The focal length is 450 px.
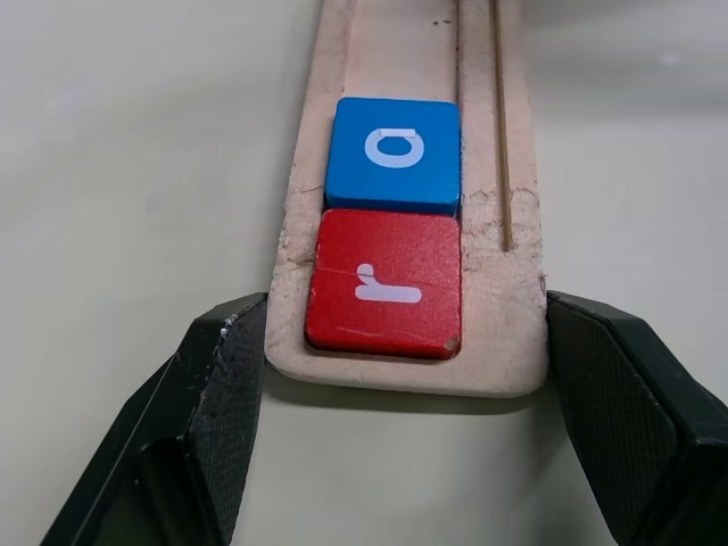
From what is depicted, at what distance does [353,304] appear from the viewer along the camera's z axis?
0.092 m

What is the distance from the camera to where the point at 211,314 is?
8.3cm

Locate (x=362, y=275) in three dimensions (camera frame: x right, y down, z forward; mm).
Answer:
(0, 0, 95)

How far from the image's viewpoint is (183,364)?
0.068 meters

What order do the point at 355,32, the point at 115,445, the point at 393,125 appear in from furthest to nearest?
the point at 355,32, the point at 393,125, the point at 115,445

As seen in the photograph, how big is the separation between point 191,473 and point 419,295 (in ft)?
0.173

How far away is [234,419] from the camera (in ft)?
0.248

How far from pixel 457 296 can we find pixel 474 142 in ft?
0.150

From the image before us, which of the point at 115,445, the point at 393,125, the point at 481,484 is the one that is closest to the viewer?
the point at 115,445

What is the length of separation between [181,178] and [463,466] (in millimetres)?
102

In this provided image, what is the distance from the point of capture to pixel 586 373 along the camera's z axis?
80 millimetres

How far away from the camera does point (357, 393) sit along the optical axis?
0.313 feet

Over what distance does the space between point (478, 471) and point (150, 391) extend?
2.45 inches

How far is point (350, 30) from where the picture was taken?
140 millimetres

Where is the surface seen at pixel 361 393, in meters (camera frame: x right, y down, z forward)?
(-0.001, 0.025, 0.096)

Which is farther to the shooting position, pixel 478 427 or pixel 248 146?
pixel 248 146

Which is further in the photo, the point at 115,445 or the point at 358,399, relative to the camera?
the point at 358,399

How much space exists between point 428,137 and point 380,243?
32mm

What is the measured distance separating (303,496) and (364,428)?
0.057ft

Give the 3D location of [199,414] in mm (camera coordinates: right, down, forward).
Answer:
(-23, 20, 63)

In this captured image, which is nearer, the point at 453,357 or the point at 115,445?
the point at 115,445

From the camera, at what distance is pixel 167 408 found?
62 mm

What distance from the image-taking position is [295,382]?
0.318 ft
